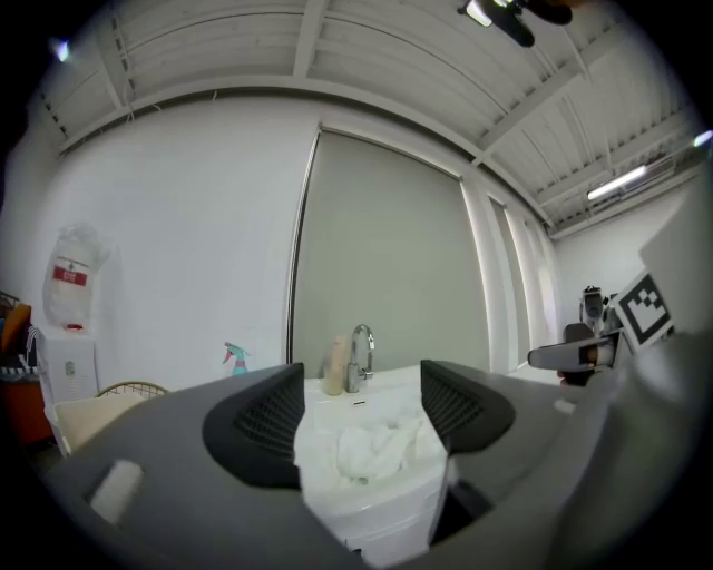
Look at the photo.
The surface at (396,187) or the surface at (270,279), farther from camera? Tell me briefly.
I think the surface at (396,187).
So how far is the surface at (427,234) from the surface at (396,187) in mm? Tell me briefly.
Close to 423 millimetres.
Camera-to-surface at (510,287) range in mm? Tell me briefly.
The depth is 1137 millimetres.
In this picture, how far from the camera is the surface at (358,136) in mm? Tell me briefly.
I'd estimate 1127 millimetres.
Estimate how far the surface at (358,136) lies from the surface at (388,155) in the physical scene. Answer in mm. Tell me briefly.
I get 299 millimetres.
